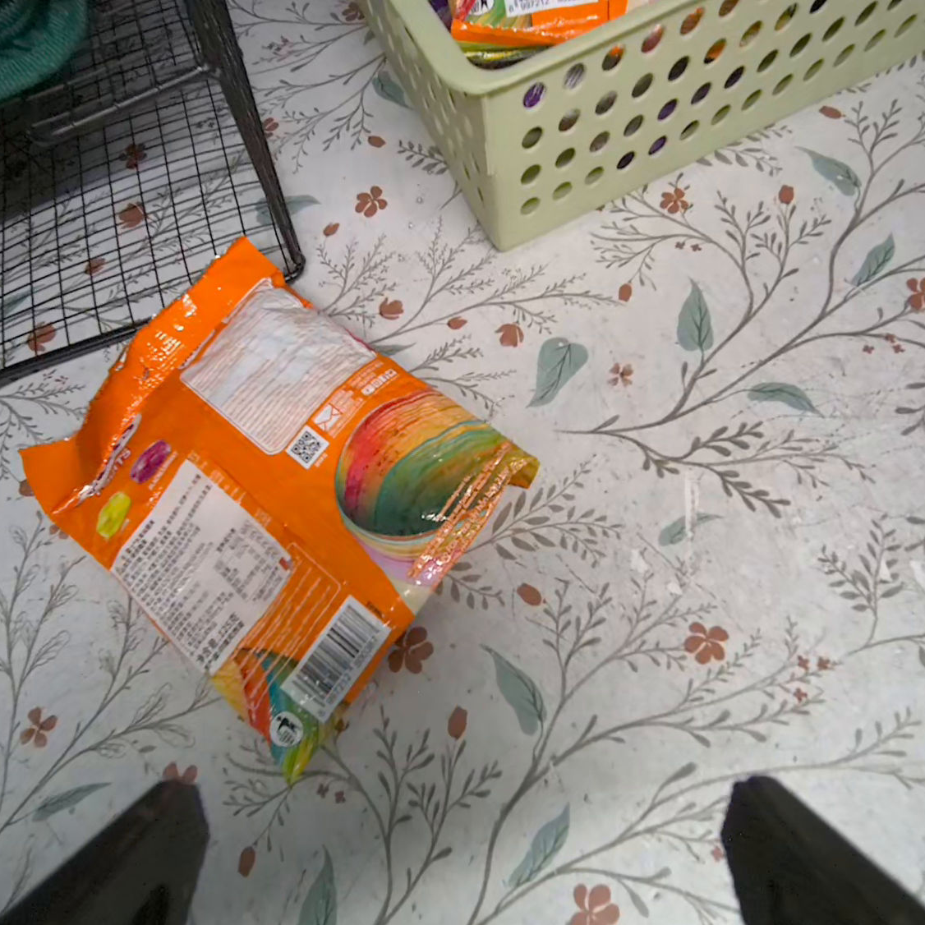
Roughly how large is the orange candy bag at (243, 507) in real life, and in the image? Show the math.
Physical size ≈ 12.3 cm
Edges: (154, 621), (369, 349)
Size in the image = √((369 − 154)² + (621 − 349)²) = 347 px
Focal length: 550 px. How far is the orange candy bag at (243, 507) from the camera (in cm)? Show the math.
Depth = focal length × physical size ÷ size in the image = 550 × 12.3 ÷ 347 = 19.5 cm
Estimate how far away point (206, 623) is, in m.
0.19
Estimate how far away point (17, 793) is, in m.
0.20
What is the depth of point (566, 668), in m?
0.19
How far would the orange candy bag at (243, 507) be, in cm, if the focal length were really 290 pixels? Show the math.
Depth = focal length × physical size ÷ size in the image = 290 × 12.3 ÷ 347 = 10.3 cm
